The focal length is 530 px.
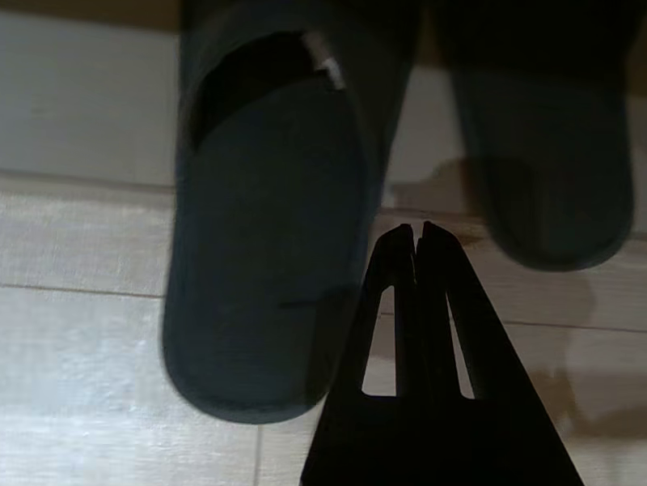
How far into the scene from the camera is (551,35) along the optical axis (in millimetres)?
272

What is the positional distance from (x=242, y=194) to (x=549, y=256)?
155 millimetres

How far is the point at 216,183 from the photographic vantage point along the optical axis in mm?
262

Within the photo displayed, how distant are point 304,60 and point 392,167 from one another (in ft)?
0.224

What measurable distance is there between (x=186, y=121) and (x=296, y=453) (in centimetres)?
20.5

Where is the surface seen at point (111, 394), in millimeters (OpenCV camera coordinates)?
(-127, 92, 324)

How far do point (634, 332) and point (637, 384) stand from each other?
0.035 m

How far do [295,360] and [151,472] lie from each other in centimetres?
14.3

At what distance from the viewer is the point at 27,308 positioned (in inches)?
12.94

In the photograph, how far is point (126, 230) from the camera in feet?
1.102

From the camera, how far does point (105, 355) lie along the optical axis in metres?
0.327

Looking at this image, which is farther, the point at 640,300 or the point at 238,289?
the point at 640,300

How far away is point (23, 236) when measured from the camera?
33.3 cm

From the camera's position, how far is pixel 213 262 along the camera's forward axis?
0.841 ft

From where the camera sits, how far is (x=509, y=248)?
0.846 feet

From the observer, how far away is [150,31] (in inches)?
10.56

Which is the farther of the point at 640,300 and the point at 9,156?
the point at 640,300

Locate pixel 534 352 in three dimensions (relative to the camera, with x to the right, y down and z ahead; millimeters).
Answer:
(141, 73, 335)

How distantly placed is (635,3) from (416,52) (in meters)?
0.128

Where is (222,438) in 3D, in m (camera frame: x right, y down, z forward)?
(-0.061, 0.120, 0.323)
